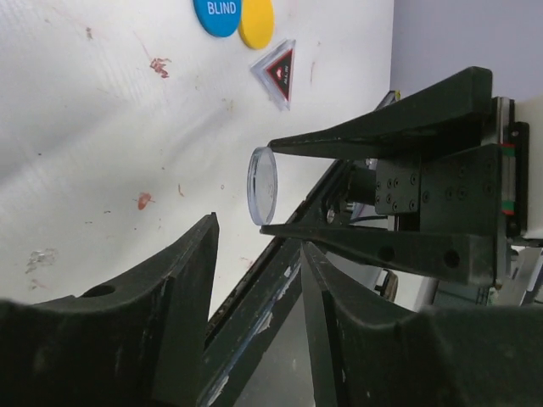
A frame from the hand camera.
Q1. how far between the spot at column 153, row 337 and the spot at column 439, row 123
Options: 53 cm | 28 cm | 100 cm | 15 cm
A1. 15 cm

Q2. i need the depth for the spot at column 439, row 123
Options: 3 cm | 15 cm | 7 cm | 1 cm
A2. 15 cm

Q3. what is distance between the spot at column 347, row 14 and the spot at column 25, row 85
Options: 88 cm | 184 cm | 20 cm | 42 cm
A3. 42 cm

Q4. Check whether the distance from the camera to the spot at column 153, row 337 is below 3 cm.
Options: No | Yes
A4. No

Q5. Which lies at the greater depth: the spot at column 194, row 60 or the spot at column 25, row 85?
Options: the spot at column 194, row 60 | the spot at column 25, row 85
A5. the spot at column 194, row 60

Q6. Now find how far the spot at column 355, row 291 is from the spot at column 194, row 60.
Options: 8 cm | 22 cm | 13 cm
A6. 22 cm

